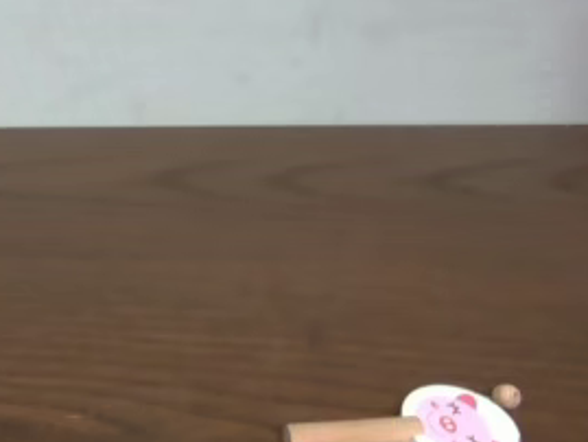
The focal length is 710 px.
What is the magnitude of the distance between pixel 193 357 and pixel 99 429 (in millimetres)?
66

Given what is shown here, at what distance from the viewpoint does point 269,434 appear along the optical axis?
1.054 feet

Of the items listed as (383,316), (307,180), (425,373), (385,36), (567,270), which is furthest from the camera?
(385,36)

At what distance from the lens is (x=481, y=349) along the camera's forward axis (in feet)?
1.272

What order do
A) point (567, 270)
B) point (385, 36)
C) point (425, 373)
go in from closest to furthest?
point (425, 373) → point (567, 270) → point (385, 36)

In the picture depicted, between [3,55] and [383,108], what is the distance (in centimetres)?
31.9

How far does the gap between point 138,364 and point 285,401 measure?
0.248 ft

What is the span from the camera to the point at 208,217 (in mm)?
482

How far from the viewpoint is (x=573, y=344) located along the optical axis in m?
0.396

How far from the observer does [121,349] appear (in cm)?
36.0

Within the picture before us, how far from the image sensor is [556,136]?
2.049 feet

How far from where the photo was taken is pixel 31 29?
54.9 centimetres

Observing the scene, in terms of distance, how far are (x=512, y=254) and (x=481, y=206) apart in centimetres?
5.9

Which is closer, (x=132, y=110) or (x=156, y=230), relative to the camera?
(x=156, y=230)

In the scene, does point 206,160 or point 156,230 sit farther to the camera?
point 206,160

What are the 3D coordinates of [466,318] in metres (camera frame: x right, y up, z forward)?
(0.090, -0.053, 0.409)

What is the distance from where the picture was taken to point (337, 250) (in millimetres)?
458

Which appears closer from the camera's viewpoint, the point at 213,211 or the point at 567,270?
the point at 567,270

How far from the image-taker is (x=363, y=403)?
344mm

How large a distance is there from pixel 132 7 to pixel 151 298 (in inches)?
10.43

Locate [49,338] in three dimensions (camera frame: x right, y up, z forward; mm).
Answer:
(-131, -63, 362)

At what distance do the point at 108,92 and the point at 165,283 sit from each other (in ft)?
0.776

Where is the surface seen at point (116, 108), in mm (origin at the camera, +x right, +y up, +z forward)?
(-151, 96, 590)
